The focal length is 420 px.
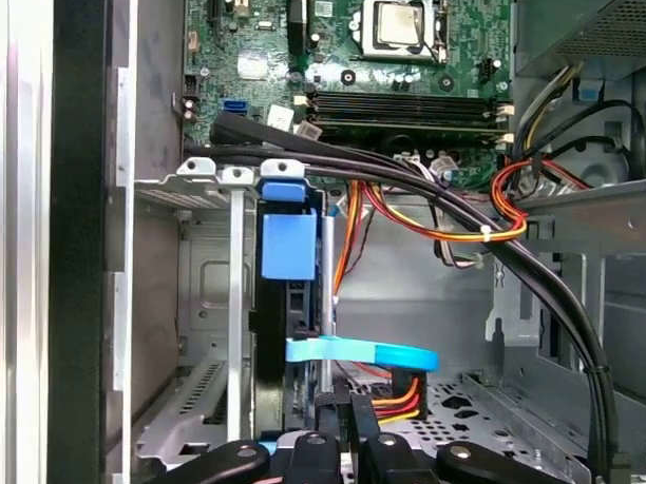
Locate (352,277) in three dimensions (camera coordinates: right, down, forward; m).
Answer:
(0.023, 0.028, 0.328)

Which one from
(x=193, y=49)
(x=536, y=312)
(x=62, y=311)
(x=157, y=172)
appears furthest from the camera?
(x=193, y=49)

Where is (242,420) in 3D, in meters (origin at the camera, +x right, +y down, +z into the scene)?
(-0.034, 0.075, 0.172)

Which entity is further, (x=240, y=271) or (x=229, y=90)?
(x=229, y=90)

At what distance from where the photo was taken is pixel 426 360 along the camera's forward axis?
171mm

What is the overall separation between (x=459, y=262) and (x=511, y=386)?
0.108m

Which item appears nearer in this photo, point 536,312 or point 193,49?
point 536,312

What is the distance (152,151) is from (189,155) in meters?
0.046

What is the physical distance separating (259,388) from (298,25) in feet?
0.677

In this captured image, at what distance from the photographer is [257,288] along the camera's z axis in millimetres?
170

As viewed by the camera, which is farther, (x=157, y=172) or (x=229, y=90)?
(x=229, y=90)

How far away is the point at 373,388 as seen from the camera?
293 mm

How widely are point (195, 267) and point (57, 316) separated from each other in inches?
6.71

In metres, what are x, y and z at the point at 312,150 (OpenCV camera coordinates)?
(-0.006, -0.053, 0.240)

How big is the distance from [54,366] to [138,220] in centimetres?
10.0

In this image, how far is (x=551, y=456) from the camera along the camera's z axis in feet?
0.678

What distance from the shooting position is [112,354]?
15.2cm

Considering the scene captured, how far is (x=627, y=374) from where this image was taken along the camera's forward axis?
0.259 m

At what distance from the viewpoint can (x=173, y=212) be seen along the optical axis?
0.292 meters

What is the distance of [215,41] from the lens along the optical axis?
0.991 ft

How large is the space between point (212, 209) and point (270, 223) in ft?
0.535

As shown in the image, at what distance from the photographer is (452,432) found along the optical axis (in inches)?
9.36

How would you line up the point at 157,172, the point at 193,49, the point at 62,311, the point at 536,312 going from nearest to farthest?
the point at 62,311 < the point at 157,172 < the point at 536,312 < the point at 193,49
